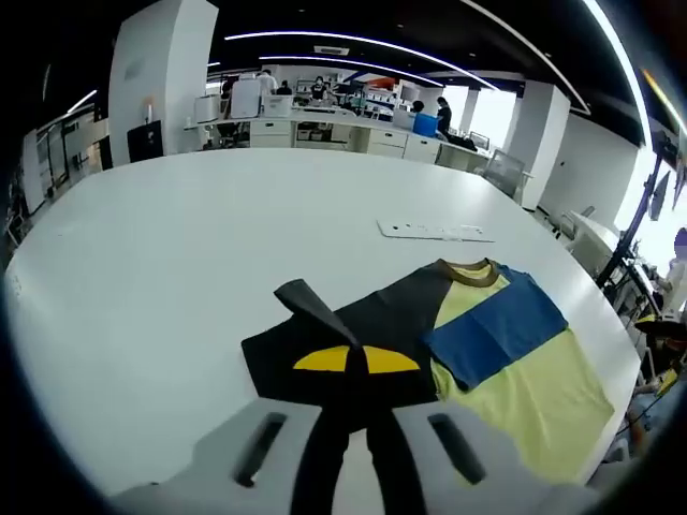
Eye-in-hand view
The surface at 480,268 lies at roughly 36.3 centimeters from the camera.
Between the surface at 446,91 and the surface at 426,336, the one that comes first in depth is the surface at 426,336.
Of the surface at 327,67 and the surface at 362,433, the lower depth value goes to the surface at 362,433.
